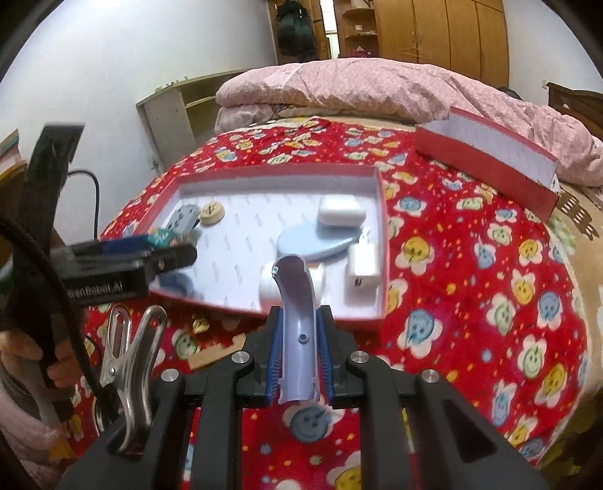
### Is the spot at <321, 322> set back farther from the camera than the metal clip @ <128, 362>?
Yes

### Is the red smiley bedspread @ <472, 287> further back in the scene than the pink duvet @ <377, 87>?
No

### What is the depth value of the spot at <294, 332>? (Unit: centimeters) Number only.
10.6

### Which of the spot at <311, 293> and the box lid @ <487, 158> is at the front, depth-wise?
spot at <311, 293>

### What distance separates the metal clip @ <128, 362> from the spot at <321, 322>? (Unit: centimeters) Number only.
8.3

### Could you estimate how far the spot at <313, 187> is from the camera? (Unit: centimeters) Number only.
26.9

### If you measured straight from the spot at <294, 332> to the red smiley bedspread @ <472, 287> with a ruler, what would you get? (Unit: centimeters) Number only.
16.0

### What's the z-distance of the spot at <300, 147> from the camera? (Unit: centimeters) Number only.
40.3

